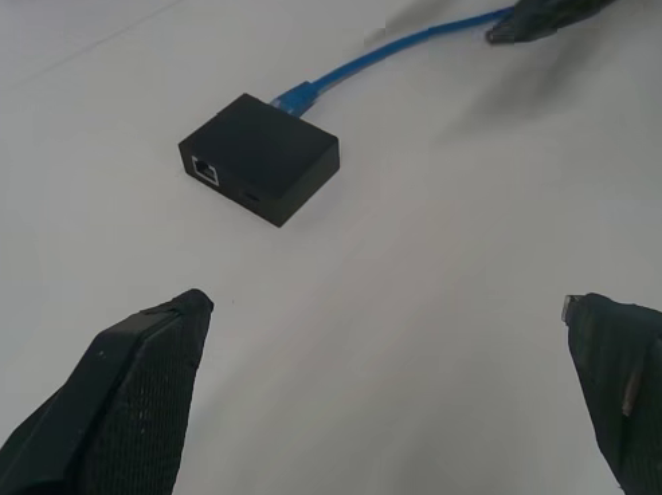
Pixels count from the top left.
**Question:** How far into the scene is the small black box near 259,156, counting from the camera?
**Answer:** Approx. 22.5 cm.

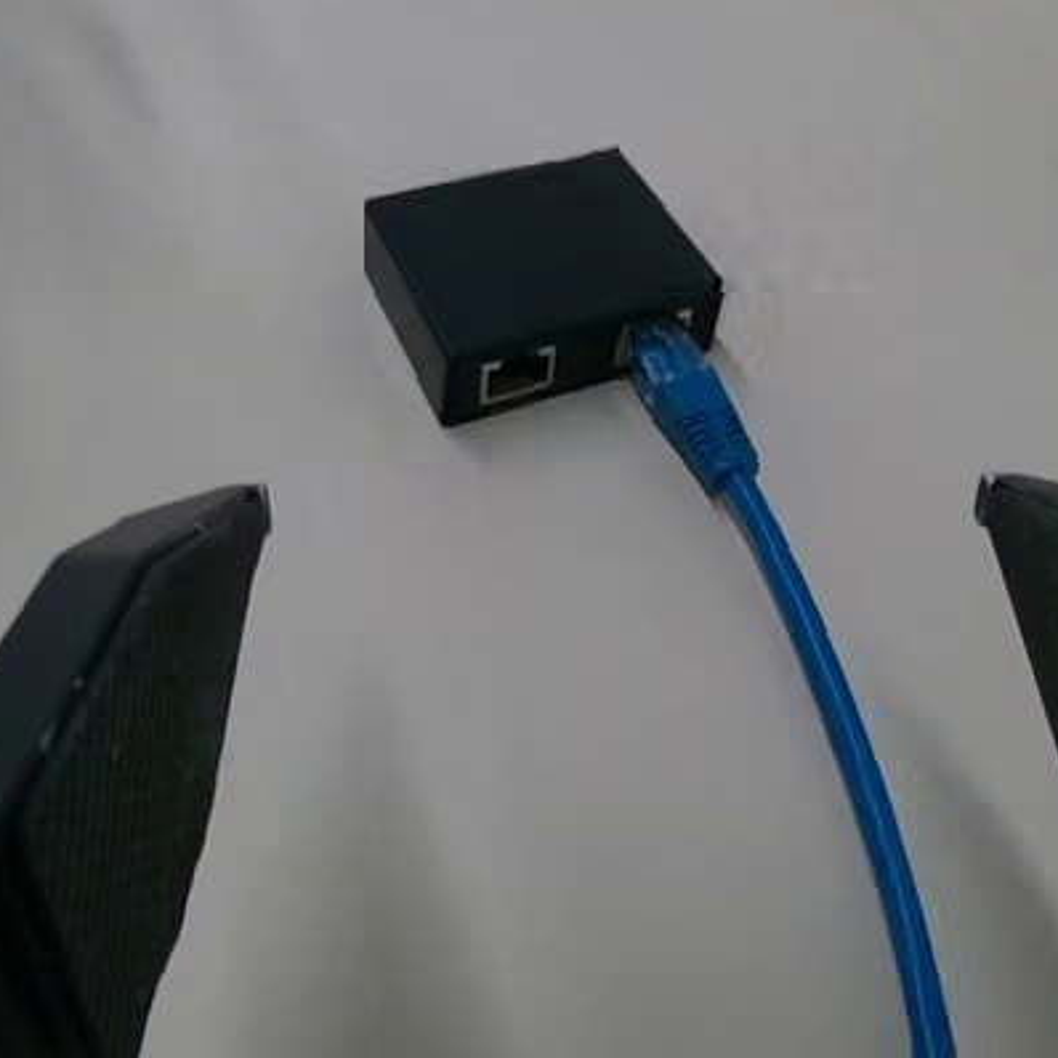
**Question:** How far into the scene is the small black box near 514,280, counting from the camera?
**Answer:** Approx. 18.7 cm.

